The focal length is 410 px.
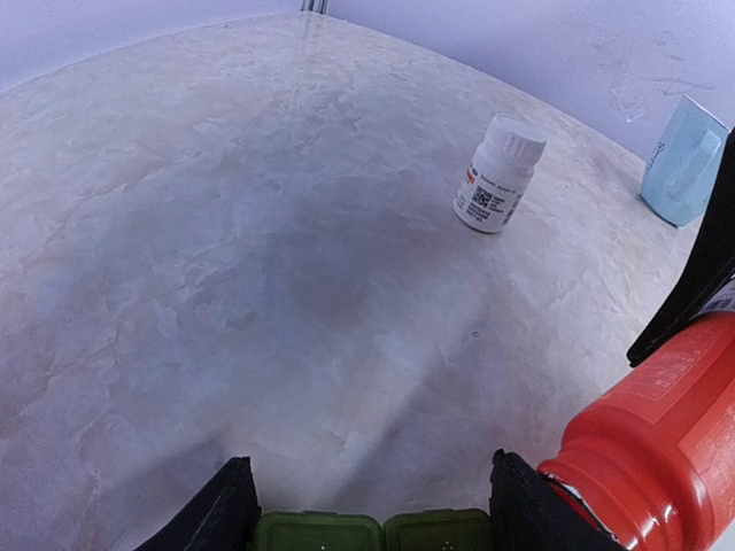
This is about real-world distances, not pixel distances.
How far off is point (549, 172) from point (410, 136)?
12.0cm

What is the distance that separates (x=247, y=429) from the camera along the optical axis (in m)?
0.114

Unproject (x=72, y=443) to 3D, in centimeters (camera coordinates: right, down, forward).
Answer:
(-8.9, 5.1, 9.2)

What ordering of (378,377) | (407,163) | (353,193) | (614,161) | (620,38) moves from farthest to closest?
1. (620,38)
2. (614,161)
3. (407,163)
4. (353,193)
5. (378,377)

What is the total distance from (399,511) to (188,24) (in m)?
0.532

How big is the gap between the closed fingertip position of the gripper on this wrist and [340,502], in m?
0.021

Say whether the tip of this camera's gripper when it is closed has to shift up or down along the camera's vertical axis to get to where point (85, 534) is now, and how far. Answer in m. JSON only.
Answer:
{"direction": "down", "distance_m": 0.021}

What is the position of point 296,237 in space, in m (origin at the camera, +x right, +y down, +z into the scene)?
(-0.032, -0.017, 0.176)

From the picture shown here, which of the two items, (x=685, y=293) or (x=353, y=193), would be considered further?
(x=353, y=193)

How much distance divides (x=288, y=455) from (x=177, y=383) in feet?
0.138

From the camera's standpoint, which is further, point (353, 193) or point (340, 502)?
point (353, 193)

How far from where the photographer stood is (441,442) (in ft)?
0.413

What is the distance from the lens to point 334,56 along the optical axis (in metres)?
0.371

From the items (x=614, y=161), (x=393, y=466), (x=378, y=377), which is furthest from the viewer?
(x=614, y=161)

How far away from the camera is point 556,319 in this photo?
7.12 inches

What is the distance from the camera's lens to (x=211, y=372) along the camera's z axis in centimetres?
12.3

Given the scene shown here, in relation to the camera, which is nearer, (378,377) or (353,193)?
(378,377)

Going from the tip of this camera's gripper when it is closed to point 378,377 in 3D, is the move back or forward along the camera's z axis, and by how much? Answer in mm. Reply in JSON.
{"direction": "forward", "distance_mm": 44}

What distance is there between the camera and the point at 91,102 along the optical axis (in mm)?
221

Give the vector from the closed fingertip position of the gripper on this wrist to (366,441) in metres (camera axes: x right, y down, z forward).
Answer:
(-0.002, 0.001, 0.026)

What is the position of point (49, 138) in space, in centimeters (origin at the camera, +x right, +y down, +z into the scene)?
(-19.6, -8.5, 18.5)

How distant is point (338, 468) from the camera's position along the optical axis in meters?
0.112

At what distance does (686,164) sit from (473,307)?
0.268 metres

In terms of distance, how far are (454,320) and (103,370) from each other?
0.440ft

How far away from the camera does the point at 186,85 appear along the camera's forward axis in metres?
0.261

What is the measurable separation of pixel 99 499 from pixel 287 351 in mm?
80

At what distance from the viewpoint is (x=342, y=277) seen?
0.547 feet
